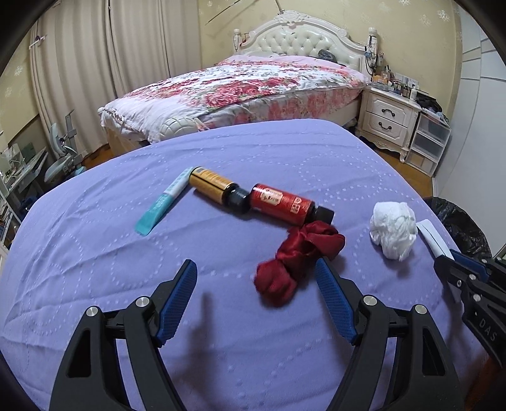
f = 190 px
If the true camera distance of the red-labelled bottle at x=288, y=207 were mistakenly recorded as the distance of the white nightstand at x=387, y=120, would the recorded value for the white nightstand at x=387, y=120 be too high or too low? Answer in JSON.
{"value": "too low"}
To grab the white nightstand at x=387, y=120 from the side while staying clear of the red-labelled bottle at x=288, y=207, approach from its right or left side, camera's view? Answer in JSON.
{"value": "right"}
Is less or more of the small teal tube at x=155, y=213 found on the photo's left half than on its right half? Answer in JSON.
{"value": "more"}
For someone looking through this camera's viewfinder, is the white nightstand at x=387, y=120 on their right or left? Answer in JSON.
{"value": "right"}
